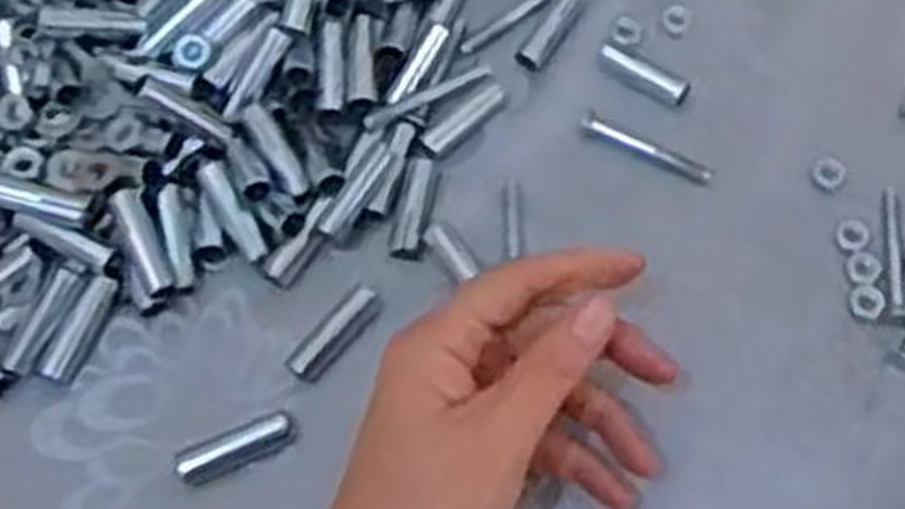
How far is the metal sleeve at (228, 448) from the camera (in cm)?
47.6
